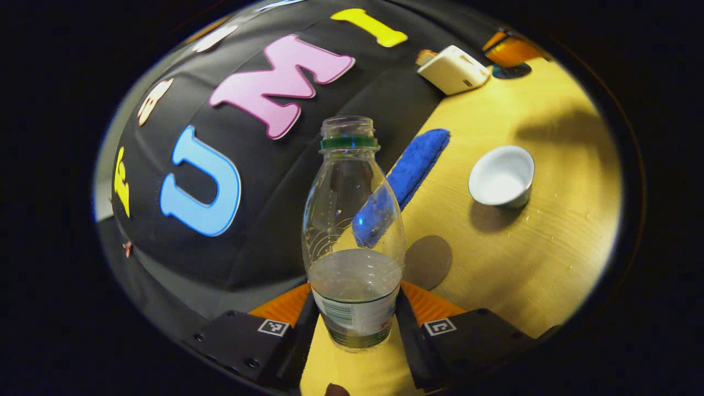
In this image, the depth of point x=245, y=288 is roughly 0.570 metres.
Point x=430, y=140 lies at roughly 0.406 metres from the camera.
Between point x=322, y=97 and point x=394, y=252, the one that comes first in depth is point x=394, y=252.
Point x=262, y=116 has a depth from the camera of 0.371 metres.
